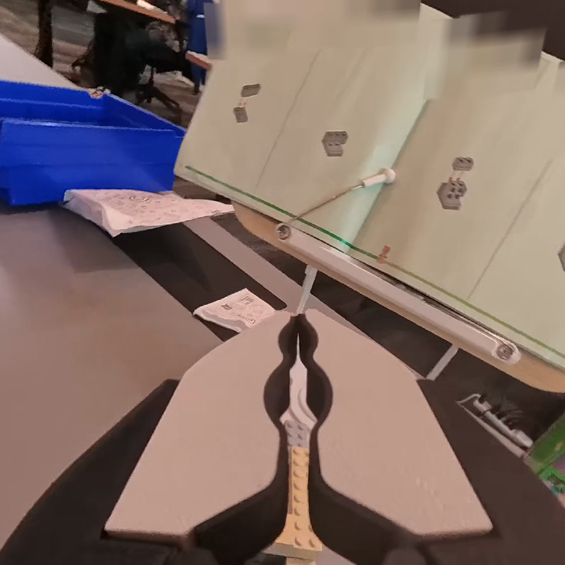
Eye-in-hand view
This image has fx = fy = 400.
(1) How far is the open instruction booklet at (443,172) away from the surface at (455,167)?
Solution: 0.8 centimeters.
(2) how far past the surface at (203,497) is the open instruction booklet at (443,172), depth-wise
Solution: 23.5 centimeters.
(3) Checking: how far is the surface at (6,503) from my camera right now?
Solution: 25.5 centimeters.
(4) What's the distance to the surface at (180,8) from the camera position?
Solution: 365.1 centimeters.
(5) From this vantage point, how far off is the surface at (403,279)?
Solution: 29.7 centimeters.
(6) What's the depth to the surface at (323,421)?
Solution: 8.3 centimeters.
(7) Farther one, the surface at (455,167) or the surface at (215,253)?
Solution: The surface at (215,253).
